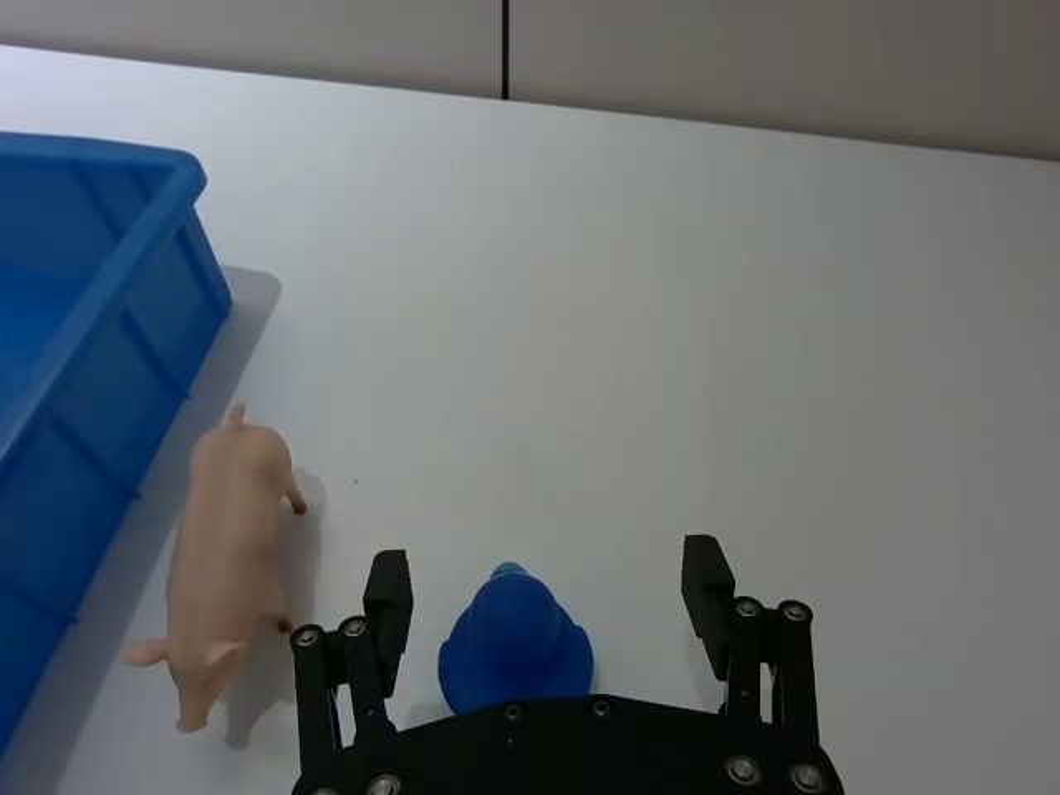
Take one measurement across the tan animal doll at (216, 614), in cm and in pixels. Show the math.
Actual size ~ 9.0 cm
Edges: (179, 725), (279, 434)
Size in pixels = sqrt((279 - 179)**2 + (725 - 434)**2) = 308 px
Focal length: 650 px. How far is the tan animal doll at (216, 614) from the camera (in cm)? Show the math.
Distance from the camera = focal length * actual size / size in pixels = 650 * 9.0 / 308 = 19.0 cm
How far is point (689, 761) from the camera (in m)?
0.102
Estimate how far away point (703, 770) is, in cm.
10.2
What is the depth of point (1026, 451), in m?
0.277
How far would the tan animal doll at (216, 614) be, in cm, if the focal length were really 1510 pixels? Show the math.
Distance from the camera = focal length * actual size / size in pixels = 1510 * 9.0 / 308 = 44.1 cm
